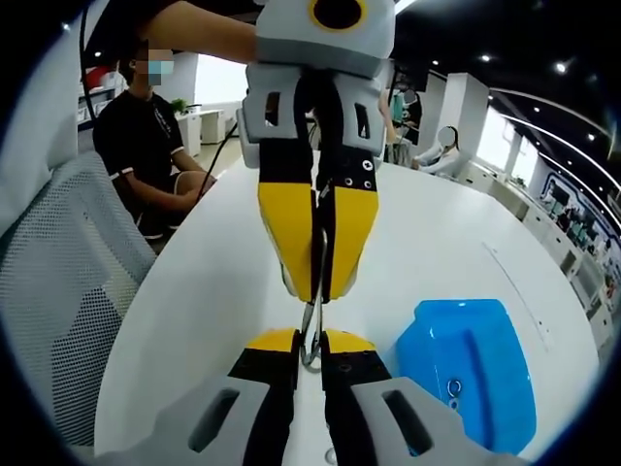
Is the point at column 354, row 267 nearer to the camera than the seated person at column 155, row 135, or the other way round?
The point at column 354, row 267.
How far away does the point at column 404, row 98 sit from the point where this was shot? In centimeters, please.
About 148.6 cm.
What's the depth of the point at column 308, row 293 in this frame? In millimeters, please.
About 79 mm.
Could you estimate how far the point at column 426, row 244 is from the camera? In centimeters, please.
About 29.5 cm.
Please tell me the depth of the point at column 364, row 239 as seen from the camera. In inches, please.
About 3.2 in.
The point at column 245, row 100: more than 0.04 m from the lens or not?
Yes.
